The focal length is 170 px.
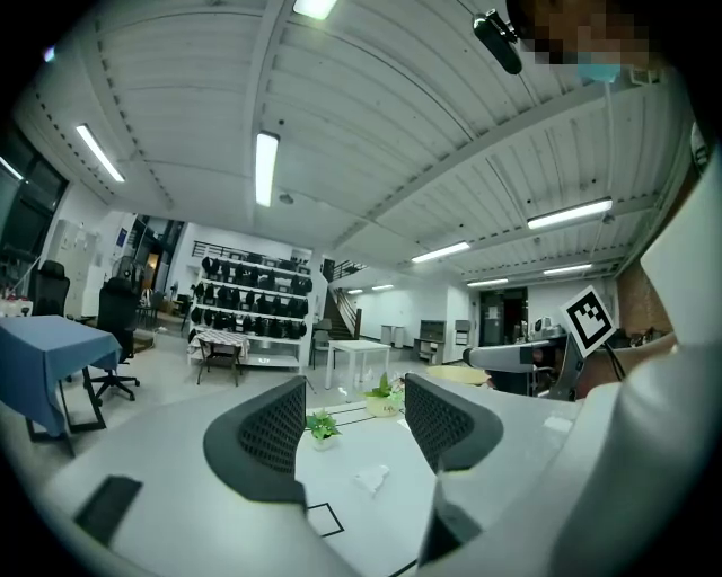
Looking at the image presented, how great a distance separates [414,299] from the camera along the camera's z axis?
5.609 meters

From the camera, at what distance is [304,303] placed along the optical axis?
307.7 centimetres

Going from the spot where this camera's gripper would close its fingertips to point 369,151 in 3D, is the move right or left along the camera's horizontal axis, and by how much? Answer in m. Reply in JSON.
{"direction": "right", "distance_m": 0.100}

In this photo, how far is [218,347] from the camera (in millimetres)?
2147

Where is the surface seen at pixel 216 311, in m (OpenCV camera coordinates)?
(-2.407, 0.335, 2.354)

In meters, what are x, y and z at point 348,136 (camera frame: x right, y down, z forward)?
(-0.121, -1.610, 1.406)

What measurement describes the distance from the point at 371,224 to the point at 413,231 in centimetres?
92.3

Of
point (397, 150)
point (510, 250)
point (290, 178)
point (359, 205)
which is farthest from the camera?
point (510, 250)

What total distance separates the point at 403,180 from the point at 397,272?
10.335 feet

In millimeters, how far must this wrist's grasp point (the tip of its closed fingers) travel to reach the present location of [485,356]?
160

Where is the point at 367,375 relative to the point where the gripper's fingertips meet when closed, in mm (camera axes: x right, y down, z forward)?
(144, 1667, 3153)

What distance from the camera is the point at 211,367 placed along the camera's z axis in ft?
7.125

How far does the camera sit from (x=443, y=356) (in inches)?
177.77

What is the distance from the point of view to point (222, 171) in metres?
1.725

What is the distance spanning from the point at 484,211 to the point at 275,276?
148.53 inches

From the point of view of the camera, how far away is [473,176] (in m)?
1.618

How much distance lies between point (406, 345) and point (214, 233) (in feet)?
28.045

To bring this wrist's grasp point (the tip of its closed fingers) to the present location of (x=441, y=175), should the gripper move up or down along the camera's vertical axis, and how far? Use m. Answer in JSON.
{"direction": "up", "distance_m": 1.354}

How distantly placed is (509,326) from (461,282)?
225.4 centimetres

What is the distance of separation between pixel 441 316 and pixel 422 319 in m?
0.661

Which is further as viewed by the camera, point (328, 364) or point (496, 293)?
point (496, 293)

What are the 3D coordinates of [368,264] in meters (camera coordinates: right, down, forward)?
(0.232, -0.742, 4.551)

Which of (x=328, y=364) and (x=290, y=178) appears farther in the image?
(x=328, y=364)

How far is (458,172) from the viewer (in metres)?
1.640

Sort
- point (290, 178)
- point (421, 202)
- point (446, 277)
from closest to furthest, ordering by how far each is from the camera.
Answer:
point (290, 178) → point (421, 202) → point (446, 277)

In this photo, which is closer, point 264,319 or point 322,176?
point 322,176

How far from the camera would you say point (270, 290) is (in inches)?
113.70
